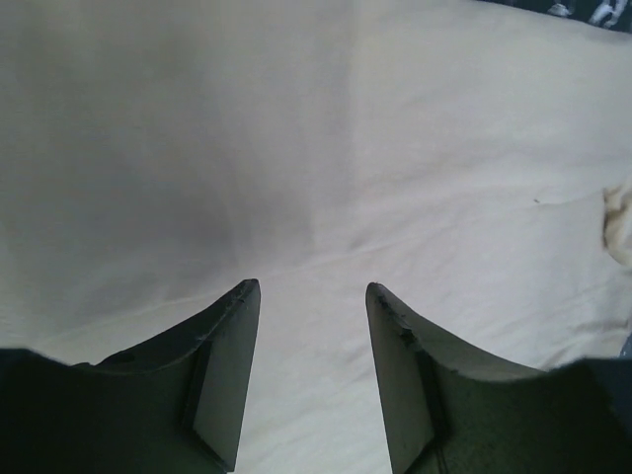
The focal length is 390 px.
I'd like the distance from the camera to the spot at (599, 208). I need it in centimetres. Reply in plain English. Roughly 32.8 cm.
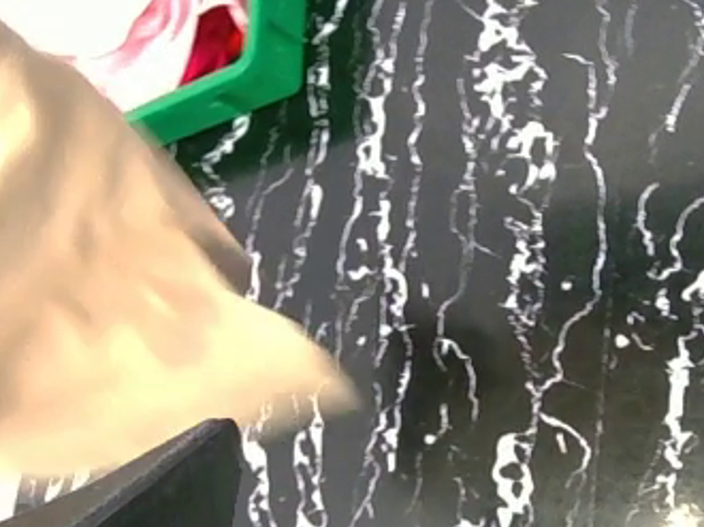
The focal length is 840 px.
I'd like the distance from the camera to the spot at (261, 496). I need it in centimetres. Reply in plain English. Roughly 58.9 cm.
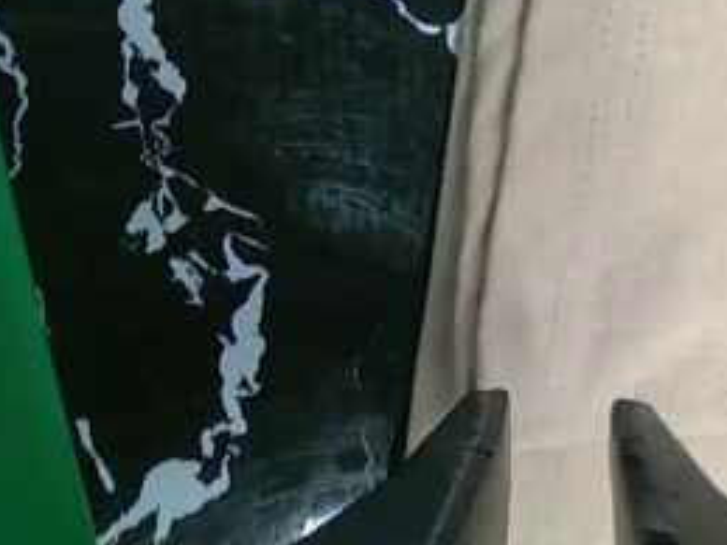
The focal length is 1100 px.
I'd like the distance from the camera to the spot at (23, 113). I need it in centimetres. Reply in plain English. Roughly 15.2 cm.
